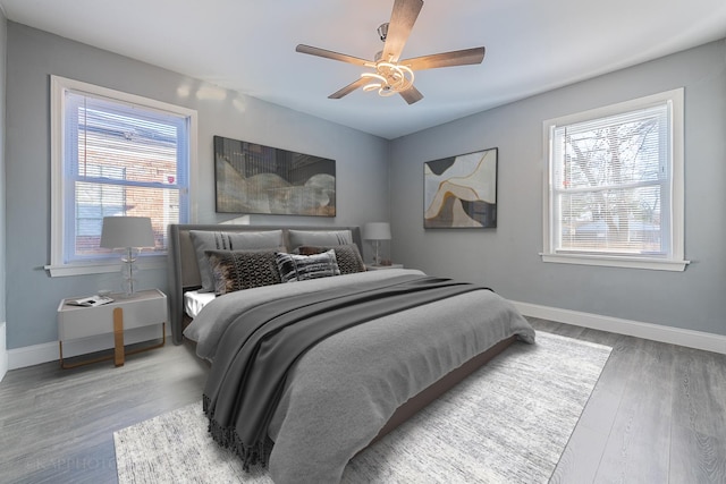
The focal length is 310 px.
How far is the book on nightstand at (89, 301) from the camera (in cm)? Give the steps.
Opposite edges: (68, 305), (109, 297)
Actual size ≈ 32.5 cm
Size in the image = √((109 - 68)² + (305 - 297)²) = 42 px
Depth = focal length · actual size / size in the image = 310 · 32.5 / 42 = 239.9 cm
